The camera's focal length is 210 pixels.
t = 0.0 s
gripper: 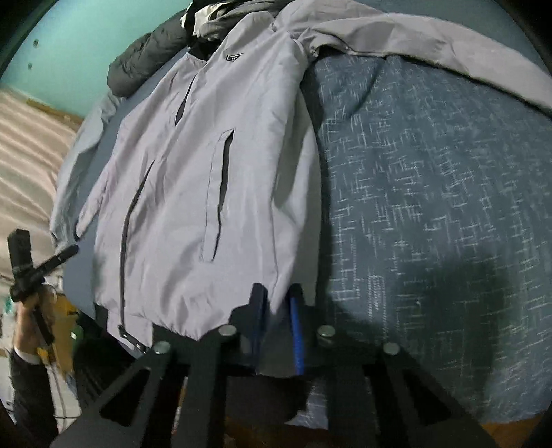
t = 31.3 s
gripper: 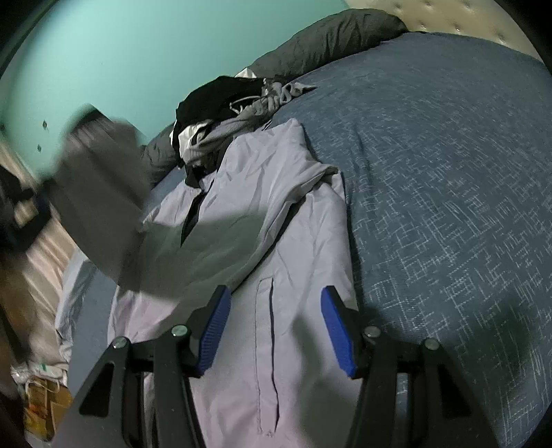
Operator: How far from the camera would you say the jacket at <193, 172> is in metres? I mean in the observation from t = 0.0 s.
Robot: 0.210
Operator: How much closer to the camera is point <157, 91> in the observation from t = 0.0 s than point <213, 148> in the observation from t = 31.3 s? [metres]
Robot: 0.198
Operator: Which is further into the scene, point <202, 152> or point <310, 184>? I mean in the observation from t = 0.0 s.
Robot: point <202, 152>
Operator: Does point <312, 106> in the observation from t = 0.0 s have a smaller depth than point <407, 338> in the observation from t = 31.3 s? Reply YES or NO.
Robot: NO.
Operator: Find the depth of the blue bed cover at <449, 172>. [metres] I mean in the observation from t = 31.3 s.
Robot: 0.153
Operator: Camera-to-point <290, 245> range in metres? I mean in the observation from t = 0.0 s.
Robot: 0.119
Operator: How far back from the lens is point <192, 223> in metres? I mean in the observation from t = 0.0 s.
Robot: 0.187
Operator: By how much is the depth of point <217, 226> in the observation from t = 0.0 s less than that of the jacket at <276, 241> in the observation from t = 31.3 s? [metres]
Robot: 0.075
